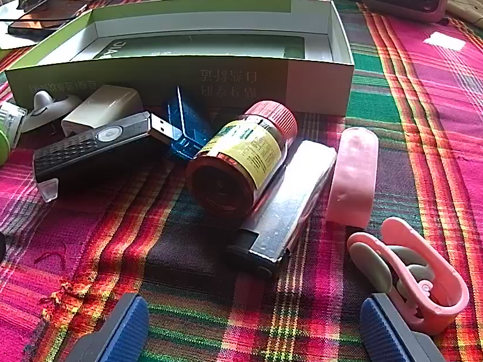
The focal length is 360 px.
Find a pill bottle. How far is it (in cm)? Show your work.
Position in the image: (242, 161)
Edge pixels: (217, 132), (270, 181)
Apparent span = √((270 - 217)² + (181 - 132)²) = 72 px
Actual span ≈ 2.9 cm
Distance from the camera = focal length × actual span / apparent span = 360 × 2.9 / 72 = 14.5 cm
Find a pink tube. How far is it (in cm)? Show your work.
Position in the image: (352, 182)
Edge pixels: (333, 173), (376, 182)
Apparent span = √((376 - 333)² + (182 - 173)²) = 44 px
Actual span ≈ 1.8 cm
Distance from the camera = focal length × actual span / apparent span = 360 × 1.8 / 44 = 14.7 cm
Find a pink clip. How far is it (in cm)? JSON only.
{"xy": [413, 274], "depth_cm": 11.7}
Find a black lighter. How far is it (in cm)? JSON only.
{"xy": [283, 214], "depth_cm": 14.3}
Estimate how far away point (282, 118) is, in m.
0.162
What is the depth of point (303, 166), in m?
0.162
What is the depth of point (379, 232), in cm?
14.7
